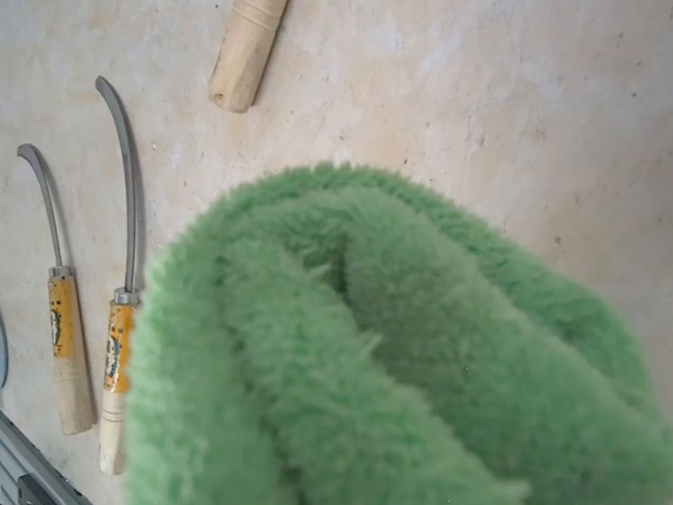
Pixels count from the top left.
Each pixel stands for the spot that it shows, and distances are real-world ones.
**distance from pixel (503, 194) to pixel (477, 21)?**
Approximately 62 millimetres.

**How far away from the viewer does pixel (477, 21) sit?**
Approximately 190 millimetres.

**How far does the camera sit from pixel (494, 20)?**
Approximately 186 millimetres.

